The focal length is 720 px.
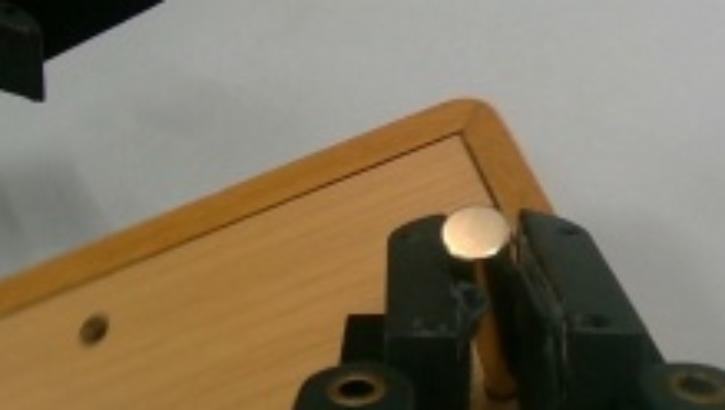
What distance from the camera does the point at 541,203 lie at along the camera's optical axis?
111 mm

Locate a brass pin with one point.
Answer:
[481,236]

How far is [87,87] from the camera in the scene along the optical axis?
31.9cm

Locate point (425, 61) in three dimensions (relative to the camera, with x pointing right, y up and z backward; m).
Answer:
(0.023, 0.051, -0.258)

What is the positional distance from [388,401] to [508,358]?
29 mm

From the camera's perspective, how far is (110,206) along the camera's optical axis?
25.0 cm

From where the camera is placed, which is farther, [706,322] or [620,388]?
[706,322]

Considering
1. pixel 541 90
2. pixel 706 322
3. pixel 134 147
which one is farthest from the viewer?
pixel 134 147

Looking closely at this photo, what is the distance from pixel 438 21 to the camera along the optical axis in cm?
27.5

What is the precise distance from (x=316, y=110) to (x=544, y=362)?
191mm

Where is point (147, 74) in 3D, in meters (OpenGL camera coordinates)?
(-0.089, 0.054, -0.311)

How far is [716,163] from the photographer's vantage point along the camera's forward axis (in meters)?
0.183

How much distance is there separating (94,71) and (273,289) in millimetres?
246

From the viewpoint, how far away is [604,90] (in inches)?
8.56

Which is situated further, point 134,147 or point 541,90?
point 134,147

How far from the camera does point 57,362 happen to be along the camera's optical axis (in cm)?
12.3

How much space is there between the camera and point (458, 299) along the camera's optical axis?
0.080 metres
